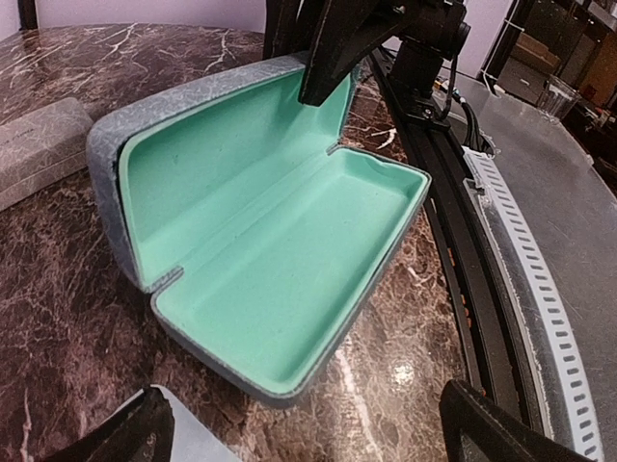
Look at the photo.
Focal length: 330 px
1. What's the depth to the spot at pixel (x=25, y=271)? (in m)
Approx. 0.152 metres.
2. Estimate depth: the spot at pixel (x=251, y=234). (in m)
Approx. 0.159 metres.
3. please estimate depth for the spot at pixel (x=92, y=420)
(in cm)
Approx. 11.6 centimetres.
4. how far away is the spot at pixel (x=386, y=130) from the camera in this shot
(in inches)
Approx. 13.1 inches.
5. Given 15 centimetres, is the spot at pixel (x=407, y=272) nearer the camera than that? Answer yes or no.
No.
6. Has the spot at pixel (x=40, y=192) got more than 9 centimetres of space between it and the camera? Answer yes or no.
Yes.
